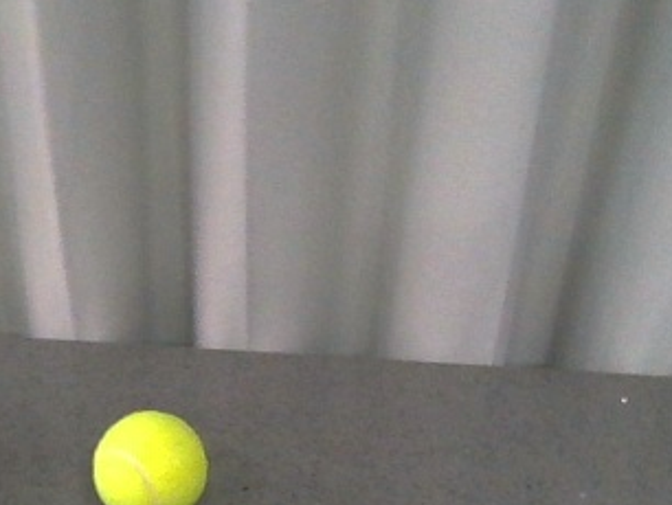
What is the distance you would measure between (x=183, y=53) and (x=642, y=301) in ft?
1.320

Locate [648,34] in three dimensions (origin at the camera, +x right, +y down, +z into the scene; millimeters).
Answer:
(215, -149, 659)

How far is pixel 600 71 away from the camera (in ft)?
2.193

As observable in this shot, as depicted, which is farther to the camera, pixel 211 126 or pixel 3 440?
pixel 211 126

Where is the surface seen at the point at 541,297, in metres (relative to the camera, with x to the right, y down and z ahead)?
(0.166, 0.039, 0.742)

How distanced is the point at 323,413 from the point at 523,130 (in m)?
0.244

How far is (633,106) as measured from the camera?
68.0 cm

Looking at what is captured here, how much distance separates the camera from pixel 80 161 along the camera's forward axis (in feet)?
2.120

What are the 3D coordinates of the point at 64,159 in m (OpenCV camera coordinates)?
(-0.200, -0.069, 0.638)

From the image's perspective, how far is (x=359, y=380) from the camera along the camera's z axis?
687mm

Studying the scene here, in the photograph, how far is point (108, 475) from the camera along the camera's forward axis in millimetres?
488

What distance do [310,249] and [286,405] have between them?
129 mm

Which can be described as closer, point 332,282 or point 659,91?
point 659,91

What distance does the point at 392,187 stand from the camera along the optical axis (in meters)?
0.695

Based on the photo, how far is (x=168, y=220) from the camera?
0.700m

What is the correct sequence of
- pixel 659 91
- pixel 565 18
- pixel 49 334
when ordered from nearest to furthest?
1. pixel 565 18
2. pixel 659 91
3. pixel 49 334

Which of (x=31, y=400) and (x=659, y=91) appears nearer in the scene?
(x=31, y=400)

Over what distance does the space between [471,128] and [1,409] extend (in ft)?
1.296

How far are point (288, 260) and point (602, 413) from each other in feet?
0.864

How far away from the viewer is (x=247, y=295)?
0.688 meters

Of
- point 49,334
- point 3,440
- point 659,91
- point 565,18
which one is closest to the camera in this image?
point 3,440

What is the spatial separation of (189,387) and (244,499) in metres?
0.145

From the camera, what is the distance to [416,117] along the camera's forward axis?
0.665 m
